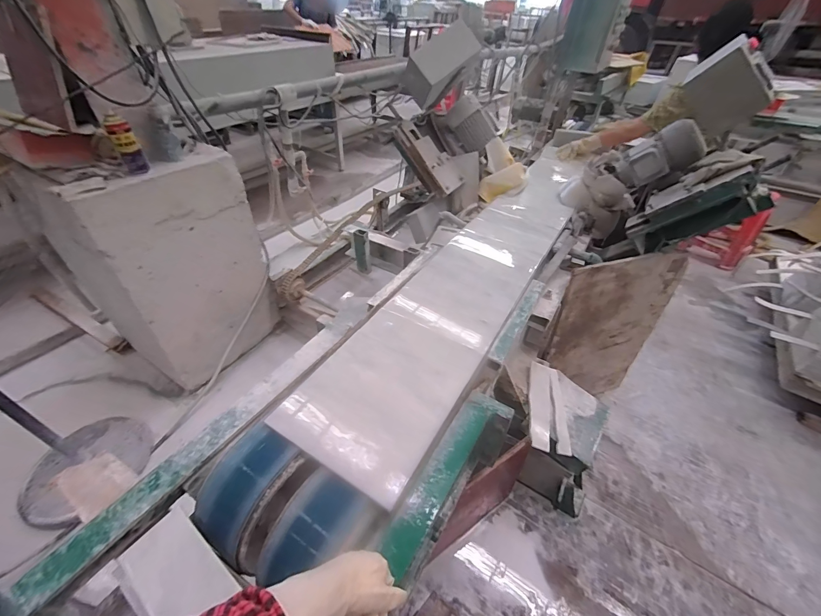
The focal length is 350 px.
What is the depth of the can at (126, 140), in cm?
109.7
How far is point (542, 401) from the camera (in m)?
1.153
